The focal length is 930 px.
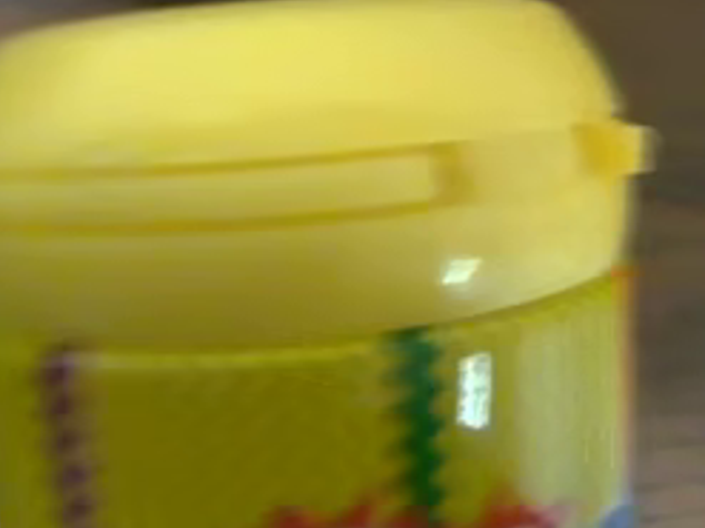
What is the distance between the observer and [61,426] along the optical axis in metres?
0.06

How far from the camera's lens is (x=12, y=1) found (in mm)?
105

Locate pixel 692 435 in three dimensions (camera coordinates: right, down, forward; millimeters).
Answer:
(44, 22, 120)

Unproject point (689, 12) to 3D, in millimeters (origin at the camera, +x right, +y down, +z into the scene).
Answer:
(40, -29, 110)

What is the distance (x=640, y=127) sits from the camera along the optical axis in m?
0.11

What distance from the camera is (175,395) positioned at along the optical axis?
5.7 cm

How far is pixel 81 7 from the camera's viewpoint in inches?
4.16

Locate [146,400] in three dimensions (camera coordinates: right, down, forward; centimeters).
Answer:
(-1.3, 0.9, 5.7)

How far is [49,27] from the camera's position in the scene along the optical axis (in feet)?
0.35

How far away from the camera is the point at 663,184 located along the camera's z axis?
0.11 m

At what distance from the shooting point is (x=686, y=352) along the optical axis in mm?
118

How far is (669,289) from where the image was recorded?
0.12 meters
